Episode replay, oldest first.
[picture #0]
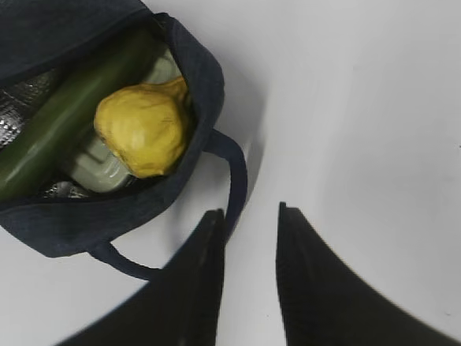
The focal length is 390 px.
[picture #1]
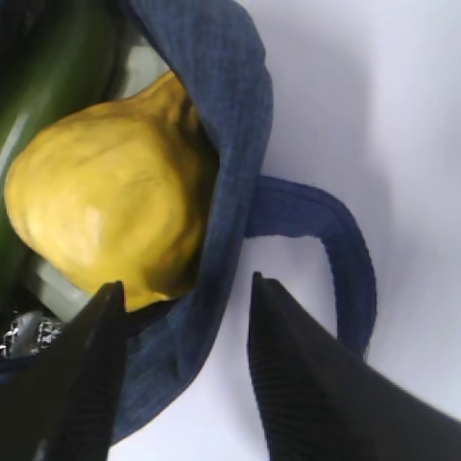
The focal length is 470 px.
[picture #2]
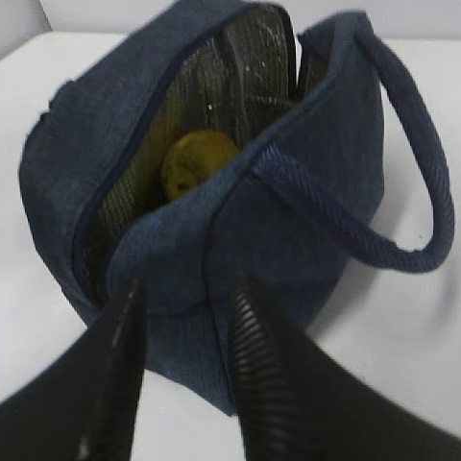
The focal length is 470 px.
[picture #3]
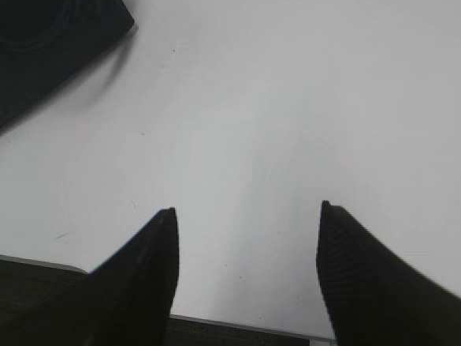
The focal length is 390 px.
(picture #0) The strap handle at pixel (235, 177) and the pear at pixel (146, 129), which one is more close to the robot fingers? pear
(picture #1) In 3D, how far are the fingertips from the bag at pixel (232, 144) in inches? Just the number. 1.8
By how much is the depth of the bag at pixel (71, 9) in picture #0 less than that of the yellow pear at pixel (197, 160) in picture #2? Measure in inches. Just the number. 2.3
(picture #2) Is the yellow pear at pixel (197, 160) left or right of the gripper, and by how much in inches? right by 0.5
